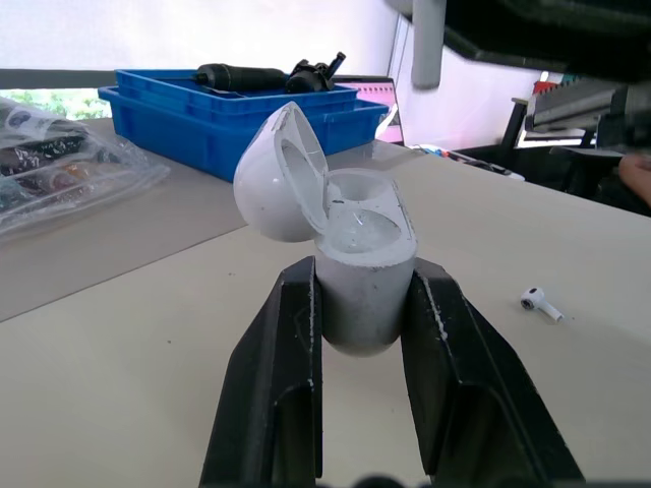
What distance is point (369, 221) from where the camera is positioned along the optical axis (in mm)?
85

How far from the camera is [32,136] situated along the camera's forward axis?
0.32 m

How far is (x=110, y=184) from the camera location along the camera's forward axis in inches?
13.19

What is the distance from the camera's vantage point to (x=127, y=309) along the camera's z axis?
22.5cm

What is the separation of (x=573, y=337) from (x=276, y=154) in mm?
265

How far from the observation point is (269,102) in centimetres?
42.6

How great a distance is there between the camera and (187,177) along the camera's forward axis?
16.45 inches

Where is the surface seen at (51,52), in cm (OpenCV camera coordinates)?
(-43.1, -30.0, 61.5)

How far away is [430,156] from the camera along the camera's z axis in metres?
0.65

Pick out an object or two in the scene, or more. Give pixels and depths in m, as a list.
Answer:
- earbud case [357, 264]: 0.072 m

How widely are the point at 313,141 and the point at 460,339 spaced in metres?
0.06

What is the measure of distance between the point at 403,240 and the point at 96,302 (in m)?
0.21

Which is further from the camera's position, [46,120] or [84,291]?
[46,120]

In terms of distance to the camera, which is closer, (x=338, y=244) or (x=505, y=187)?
(x=338, y=244)

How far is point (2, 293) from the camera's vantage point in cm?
22.1

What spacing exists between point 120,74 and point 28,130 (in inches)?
6.50

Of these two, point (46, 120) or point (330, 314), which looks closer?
point (330, 314)

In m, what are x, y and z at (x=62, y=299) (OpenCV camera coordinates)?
(-0.150, 0.032, 0.224)
